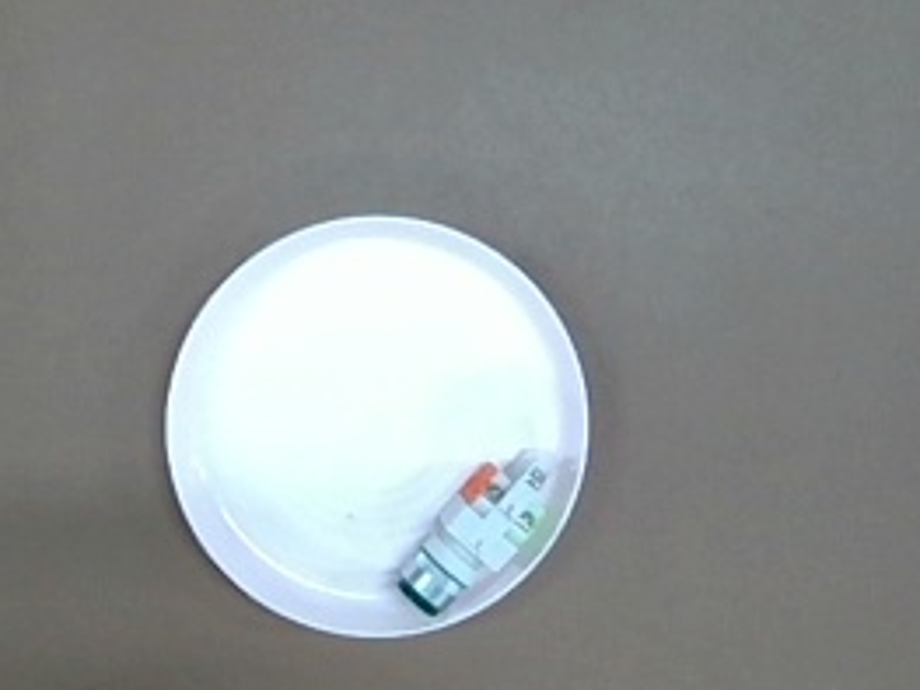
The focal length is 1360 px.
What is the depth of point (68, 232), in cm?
59.9
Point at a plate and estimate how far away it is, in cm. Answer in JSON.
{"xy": [376, 359], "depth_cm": 60.4}
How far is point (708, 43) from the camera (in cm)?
59.1
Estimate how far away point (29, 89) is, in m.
0.59
